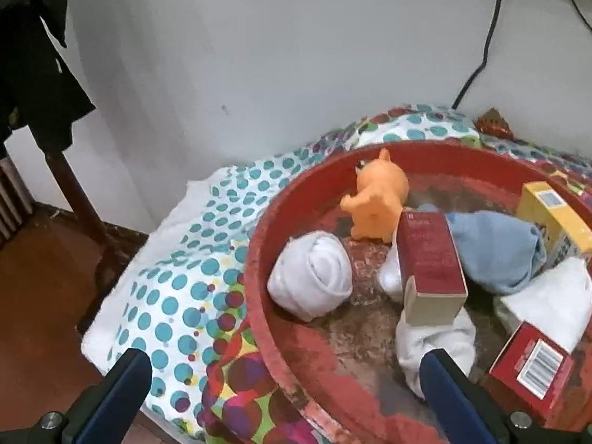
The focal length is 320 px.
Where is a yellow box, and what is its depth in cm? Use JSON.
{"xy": [557, 218], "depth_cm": 18.1}
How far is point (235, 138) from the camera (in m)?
0.650
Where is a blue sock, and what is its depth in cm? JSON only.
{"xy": [495, 250], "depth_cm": 17.6}
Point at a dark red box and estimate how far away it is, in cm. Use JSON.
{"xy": [430, 260], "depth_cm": 15.5}
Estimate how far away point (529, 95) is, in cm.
32.4
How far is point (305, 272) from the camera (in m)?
0.193
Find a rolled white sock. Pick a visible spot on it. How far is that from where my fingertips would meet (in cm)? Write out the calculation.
Where the fingertips would meet: pixel (285, 341), depth: about 13.1 cm
Rolled white sock: pixel (313, 276), depth: about 19.1 cm
Ahead = object depth - fingertip depth = 19.1 - 13.1 = 6.0 cm
Right of the fingertips: about 1.7 cm
Down from the fingertips: about -2.4 cm
Distance = sqrt(ahead^2 + right^2 + down^2) = sqrt(6.0^2 + 1.7^2 + (-2.4)^2) = 6.7 cm
